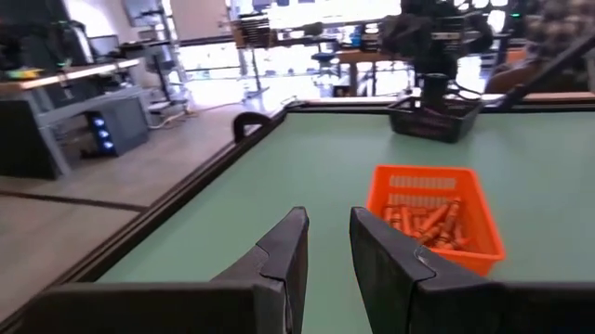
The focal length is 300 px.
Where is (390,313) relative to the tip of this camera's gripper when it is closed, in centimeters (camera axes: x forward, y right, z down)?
(-4.0, 1.1, 1.4)

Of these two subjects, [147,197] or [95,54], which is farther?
[95,54]

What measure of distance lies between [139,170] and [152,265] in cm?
256.1

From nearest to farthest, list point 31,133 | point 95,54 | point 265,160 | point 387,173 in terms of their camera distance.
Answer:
point 387,173
point 265,160
point 31,133
point 95,54

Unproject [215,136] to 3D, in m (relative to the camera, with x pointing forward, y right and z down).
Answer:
(3.125, -0.882, -0.338)

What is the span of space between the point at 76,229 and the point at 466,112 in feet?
7.287

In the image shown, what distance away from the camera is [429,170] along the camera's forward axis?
0.364 m

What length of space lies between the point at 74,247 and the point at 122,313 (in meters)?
2.141

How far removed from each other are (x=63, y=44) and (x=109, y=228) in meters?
2.148

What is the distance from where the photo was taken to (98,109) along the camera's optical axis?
2.770m

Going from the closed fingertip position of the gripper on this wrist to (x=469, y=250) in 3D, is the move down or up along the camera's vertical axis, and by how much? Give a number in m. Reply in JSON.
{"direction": "down", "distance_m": 0.061}

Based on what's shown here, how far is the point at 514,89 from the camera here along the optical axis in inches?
28.15

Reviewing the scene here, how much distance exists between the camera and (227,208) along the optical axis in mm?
436

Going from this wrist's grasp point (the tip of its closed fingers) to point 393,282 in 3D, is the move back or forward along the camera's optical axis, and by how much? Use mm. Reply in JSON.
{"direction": "back", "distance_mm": 43}

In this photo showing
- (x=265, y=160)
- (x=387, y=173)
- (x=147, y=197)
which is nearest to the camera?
(x=387, y=173)

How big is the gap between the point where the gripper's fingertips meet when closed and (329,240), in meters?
0.249

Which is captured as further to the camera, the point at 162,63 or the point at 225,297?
the point at 162,63

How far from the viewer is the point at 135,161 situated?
2.759 metres

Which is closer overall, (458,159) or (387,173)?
(387,173)

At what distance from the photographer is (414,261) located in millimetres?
66

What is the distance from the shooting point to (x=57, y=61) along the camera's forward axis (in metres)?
2.823

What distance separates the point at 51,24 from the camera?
272.4 cm

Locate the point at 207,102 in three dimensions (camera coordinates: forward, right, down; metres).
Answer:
(3.891, -1.196, -0.867)

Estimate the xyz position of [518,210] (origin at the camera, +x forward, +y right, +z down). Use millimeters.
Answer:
(358, 262, 49)

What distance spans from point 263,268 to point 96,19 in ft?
13.654

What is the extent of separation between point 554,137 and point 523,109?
0.194 meters

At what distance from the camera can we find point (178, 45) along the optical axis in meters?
3.498
